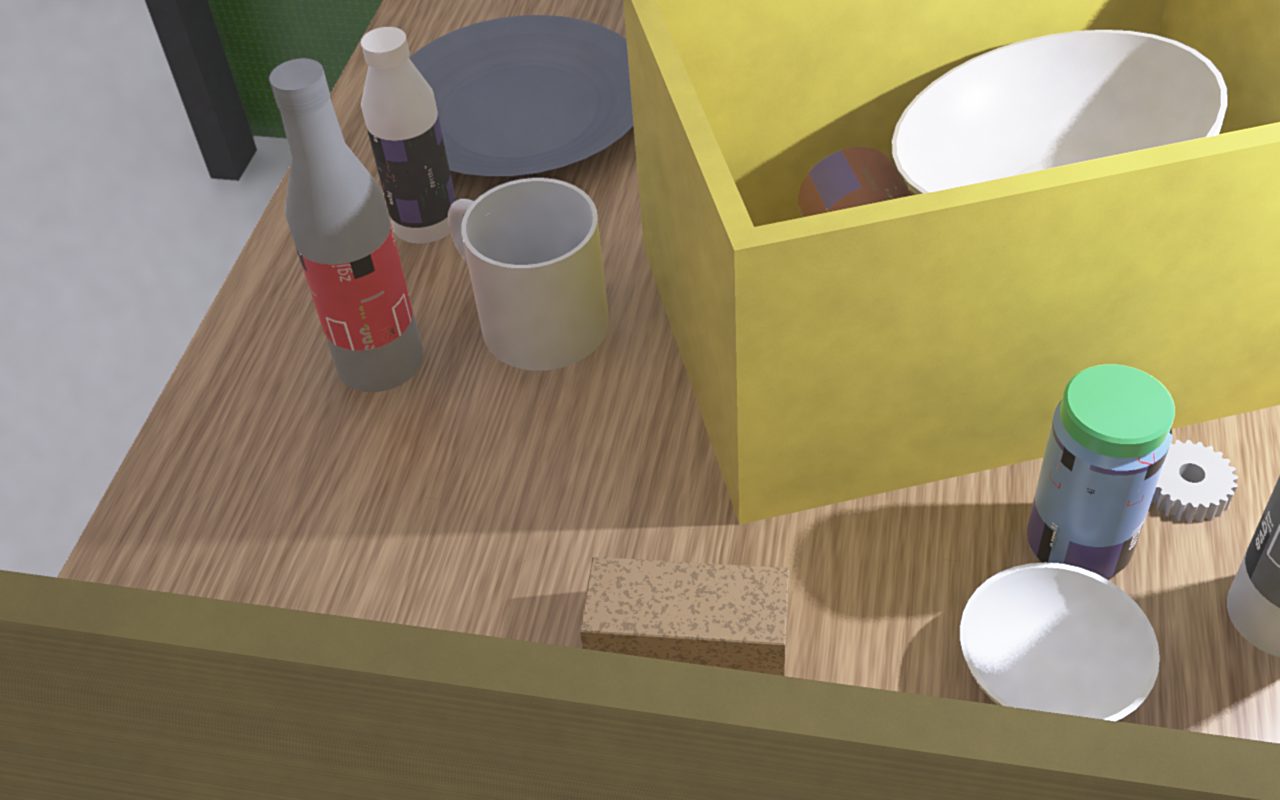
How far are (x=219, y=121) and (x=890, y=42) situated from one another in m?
1.707

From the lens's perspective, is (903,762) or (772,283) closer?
(903,762)

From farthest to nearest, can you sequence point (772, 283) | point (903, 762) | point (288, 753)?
point (772, 283), point (288, 753), point (903, 762)

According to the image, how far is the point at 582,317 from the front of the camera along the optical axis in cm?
91.2

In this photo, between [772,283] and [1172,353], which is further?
[1172,353]

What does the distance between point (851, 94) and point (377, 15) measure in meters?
0.502

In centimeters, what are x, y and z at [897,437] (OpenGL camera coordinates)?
(15.0, -2.2, -80.9)

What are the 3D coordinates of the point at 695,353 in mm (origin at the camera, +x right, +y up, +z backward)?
(35, 29, -868)

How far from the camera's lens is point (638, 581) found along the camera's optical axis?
0.773m

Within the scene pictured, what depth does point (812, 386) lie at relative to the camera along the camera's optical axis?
76.0cm

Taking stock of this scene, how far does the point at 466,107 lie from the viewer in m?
1.130

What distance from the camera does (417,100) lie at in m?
0.947

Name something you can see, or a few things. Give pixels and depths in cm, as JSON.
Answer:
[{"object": "box", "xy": [688, 612], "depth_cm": 75.7}, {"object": "gear", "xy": [1205, 487], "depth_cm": 81.4}]

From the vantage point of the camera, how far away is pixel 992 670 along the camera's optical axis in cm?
75.2

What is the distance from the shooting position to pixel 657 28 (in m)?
0.806

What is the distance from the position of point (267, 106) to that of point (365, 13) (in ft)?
1.003

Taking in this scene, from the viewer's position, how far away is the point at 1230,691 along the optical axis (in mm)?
742

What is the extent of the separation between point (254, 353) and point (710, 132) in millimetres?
393
